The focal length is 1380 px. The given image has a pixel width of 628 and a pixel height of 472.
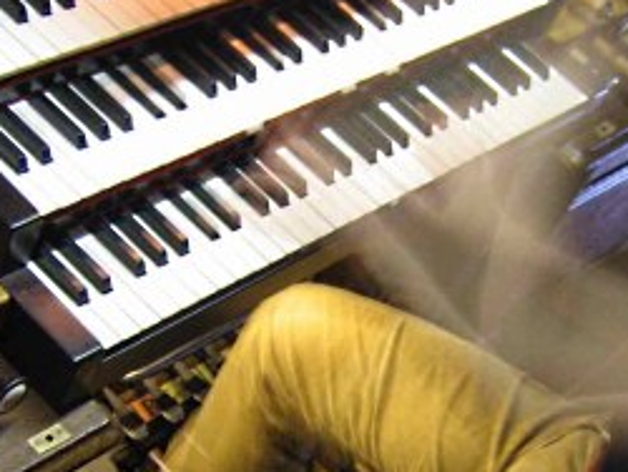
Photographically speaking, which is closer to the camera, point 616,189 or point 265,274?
point 265,274

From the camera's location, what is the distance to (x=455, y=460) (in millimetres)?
2084

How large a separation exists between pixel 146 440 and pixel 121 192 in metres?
0.41

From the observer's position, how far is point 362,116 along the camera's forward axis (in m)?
2.61

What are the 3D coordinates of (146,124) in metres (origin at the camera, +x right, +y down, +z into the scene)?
(-0.27, -0.18, 2.27)

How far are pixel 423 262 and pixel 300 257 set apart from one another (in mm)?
400

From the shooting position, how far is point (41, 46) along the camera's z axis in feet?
7.10

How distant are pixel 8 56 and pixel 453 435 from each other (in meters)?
0.87

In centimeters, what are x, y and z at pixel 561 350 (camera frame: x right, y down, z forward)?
(56, 26, 311)

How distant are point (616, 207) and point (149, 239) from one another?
5.33ft

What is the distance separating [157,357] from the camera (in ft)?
7.19

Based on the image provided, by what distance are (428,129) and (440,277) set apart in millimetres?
335

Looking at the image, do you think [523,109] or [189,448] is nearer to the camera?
[189,448]

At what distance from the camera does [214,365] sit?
2.38 metres

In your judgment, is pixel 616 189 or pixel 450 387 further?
pixel 616 189

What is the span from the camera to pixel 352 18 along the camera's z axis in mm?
2631

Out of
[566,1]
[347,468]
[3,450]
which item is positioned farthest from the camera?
[566,1]

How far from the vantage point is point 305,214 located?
7.91 ft

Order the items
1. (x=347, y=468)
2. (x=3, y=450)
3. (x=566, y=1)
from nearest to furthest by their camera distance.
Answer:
(x=3, y=450), (x=347, y=468), (x=566, y=1)

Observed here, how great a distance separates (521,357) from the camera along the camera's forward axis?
3.18m

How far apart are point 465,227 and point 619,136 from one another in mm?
469

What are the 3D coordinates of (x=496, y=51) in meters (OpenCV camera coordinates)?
(0.38, -0.38, 2.87)

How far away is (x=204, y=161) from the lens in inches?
92.6
